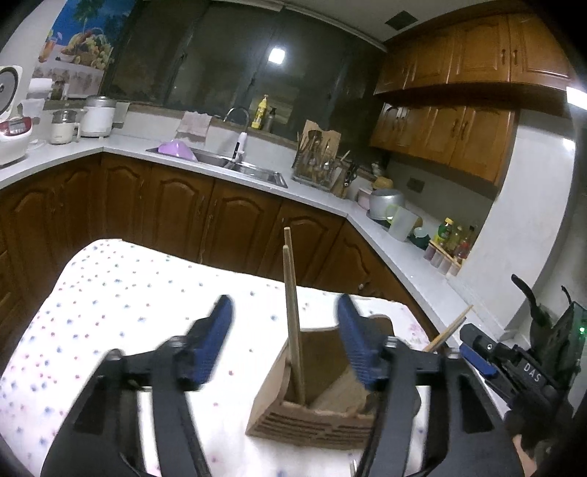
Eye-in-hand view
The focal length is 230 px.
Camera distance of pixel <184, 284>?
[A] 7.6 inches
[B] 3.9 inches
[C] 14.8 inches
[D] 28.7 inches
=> [C]
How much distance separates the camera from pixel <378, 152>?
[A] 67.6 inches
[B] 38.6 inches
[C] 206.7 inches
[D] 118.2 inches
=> [A]
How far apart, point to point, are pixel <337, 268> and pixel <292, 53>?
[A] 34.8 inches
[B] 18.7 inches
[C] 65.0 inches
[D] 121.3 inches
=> [C]
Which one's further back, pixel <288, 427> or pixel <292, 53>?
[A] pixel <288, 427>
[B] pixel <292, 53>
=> [B]
